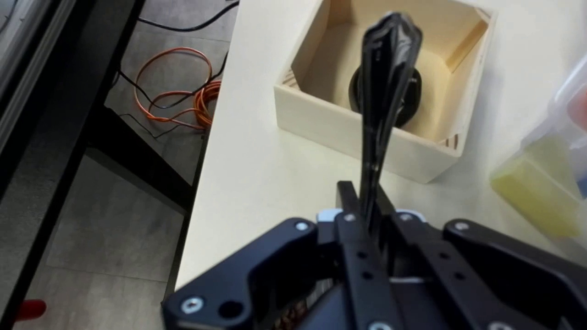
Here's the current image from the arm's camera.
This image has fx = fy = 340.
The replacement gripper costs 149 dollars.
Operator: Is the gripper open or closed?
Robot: Closed on a black object
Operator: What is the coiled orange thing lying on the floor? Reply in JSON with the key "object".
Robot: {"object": "cable"}
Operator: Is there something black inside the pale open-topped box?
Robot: Yes
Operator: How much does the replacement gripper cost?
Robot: 149 dollars
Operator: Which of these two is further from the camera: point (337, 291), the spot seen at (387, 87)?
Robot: the spot seen at (387, 87)
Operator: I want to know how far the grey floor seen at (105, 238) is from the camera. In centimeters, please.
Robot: 110.1cm
